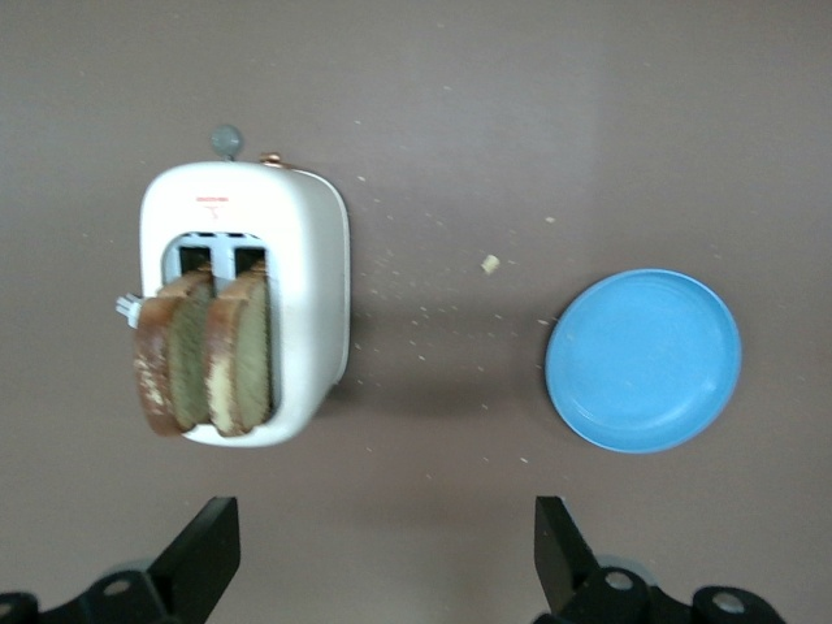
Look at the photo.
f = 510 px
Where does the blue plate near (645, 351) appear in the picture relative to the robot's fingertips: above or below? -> above
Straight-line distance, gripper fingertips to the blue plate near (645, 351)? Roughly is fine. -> 45 cm
